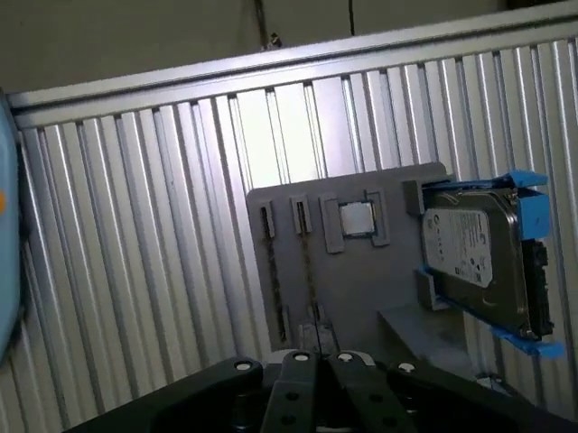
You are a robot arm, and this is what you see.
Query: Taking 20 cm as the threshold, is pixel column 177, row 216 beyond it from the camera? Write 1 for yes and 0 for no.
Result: 1
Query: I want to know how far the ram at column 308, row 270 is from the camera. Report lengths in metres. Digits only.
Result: 0.37
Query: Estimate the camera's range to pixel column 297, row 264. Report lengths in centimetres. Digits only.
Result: 37
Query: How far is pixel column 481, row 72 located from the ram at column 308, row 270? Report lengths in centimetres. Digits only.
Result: 27
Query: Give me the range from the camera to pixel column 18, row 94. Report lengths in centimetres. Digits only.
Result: 36
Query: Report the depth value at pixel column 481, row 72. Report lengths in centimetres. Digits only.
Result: 37
